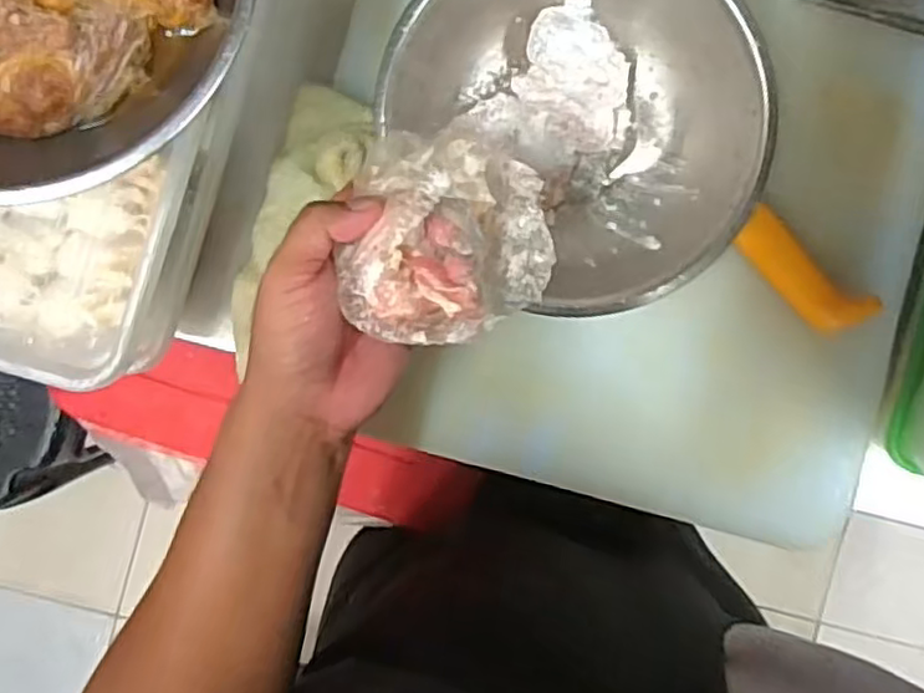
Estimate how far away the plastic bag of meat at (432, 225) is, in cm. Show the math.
Endpoints: (335, 256), (555, 254)
Physical size ≈ 10.3 cm
Apparent size = √((555 − 335)² + (256 − 254)²) = 220 px
Focal length ≈ 780 px
Depth = focal length × physical size / apparent size = 780 × 10.3 / 220 = 36.5 cm
